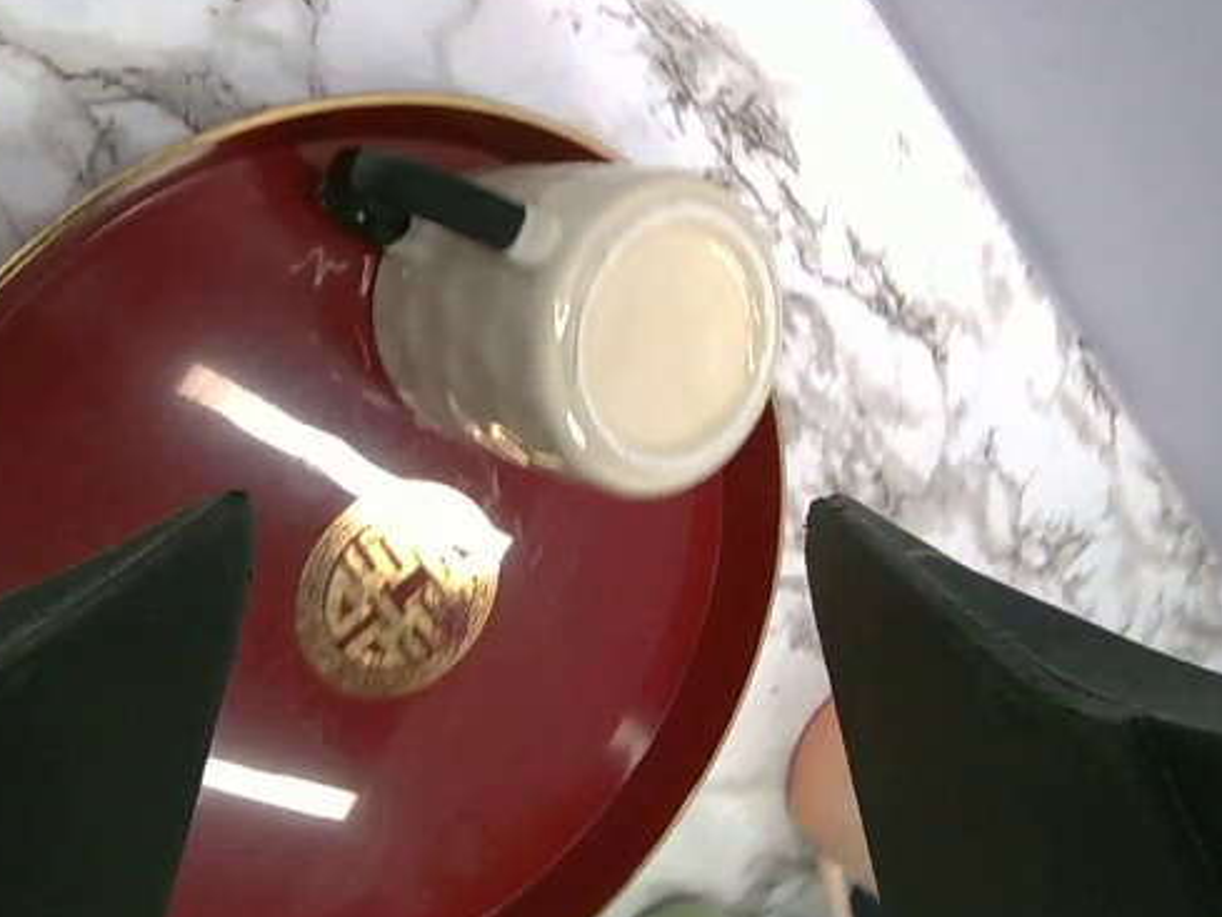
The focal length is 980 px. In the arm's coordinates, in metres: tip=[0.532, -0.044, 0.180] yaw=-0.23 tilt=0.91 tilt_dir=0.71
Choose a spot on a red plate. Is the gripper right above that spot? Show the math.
Red plate: at (171, 348)
Going straight down, the gripper lands at: (212, 387)
Gap right in the picture ≈ -0.010 m
Gap up in the picture ≈ 0.012 m
Picture right, in the arm's axes = (cos(yaw), sin(yaw)) = (cos(-0.23), sin(-0.23)) = (0.974, -0.228)
Picture up, in the arm's axes = (-sin(yaw), cos(yaw)) = (0.228, 0.974)
Move = gap right × picture right + gap up × picture up = -0.010 × (0.974, -0.228) + 0.012 × (0.228, 0.974) = (-0.007, 0.014) m
Target = tip + move = (0.532, -0.044) + (-0.007, 0.014) = (0.525, -0.030) m
Length of the move = √((-0.007)² + 0.014²) = 0.016 m
Lined up (within 0.02 m)? 0.016 < 0.02, so yes
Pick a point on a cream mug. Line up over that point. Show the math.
Cream mug: at (576, 316)
Going straight down, the gripper lands at: (212, 387)
Gap right in the picture ≈ 0.056 m
Gap up in the picture ≈ 0.022 m
Picture right, in the arm's axes = (cos(yaw), sin(yaw)) = (cos(-0.23), sin(-0.23)) = (0.974, -0.228)
Picture up, in the arm's axes = (-sin(yaw), cos(yaw)) = (0.228, 0.974)
Move = gap right × picture right + gap up × picture up = 0.056 × (0.974, -0.228) + 0.022 × (0.228, 0.974) = (0.060, 0.009) m
Target = tip + move = (0.532, -0.044) + (0.060, 0.009) = (0.592, -0.035) m
Length of the move = √(0.060² + 0.009²) = 0.061 m
Already lined up (within 0.02 m)? 0.061 ≥ 0.02, so no
